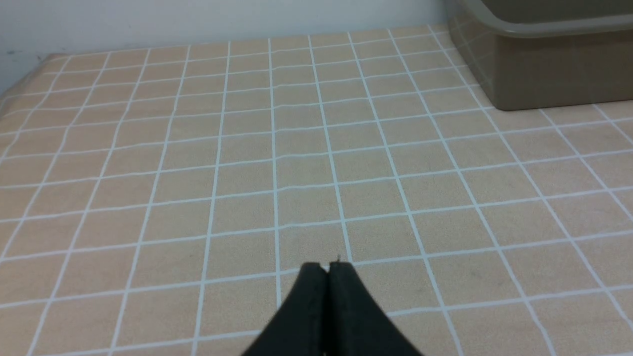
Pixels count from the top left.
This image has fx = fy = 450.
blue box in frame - NO.
distance from camera to the spot at pixel column 152, row 221 - 0.34 metres.
range the spot at pixel column 404, row 113 to the spot at pixel column 274, row 138 - 0.12 metres.
pixel of the box - column 545, row 68
